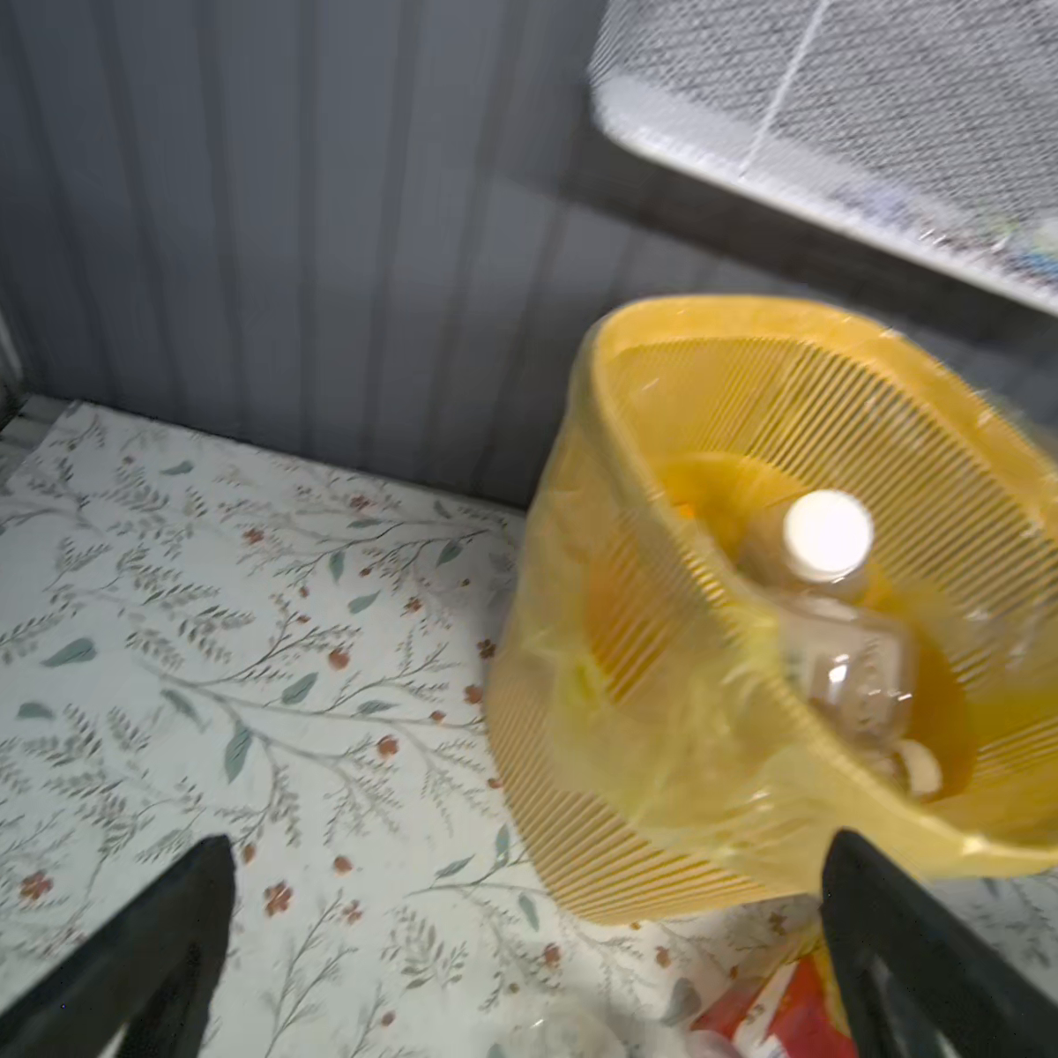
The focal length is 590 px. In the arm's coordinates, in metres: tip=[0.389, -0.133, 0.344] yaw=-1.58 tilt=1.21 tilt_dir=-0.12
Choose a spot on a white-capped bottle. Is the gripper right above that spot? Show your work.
White-capped bottle: at (828, 540)
Going straight down, the gripper lands at: (361, 1034)
Gap right in the picture ≈ 0.172 m
Gap up in the picture ≈ 0.160 m
Picture right, in the arm's axes = (cos(yaw), sin(yaw)) = (cos(-1.58), sin(-1.58)) = (-0.009, -1.000)
Picture up, in the arm's axes = (-sin(yaw), cos(yaw)) = (1.000, -0.009)
Move = gap right × picture right + gap up × picture up = 0.172 × (-0.009, -1.000) + 0.160 × (1.000, -0.009) = (0.158, -0.173) m
New position = tip + move = (0.389, -0.133) + (0.158, -0.173) = (0.547, -0.306) m
Length of the move = √(0.158² + (-0.173)²) = 0.234 m
Lined up (within 0.02 m)? 0.234 ≥ 0.02, so no
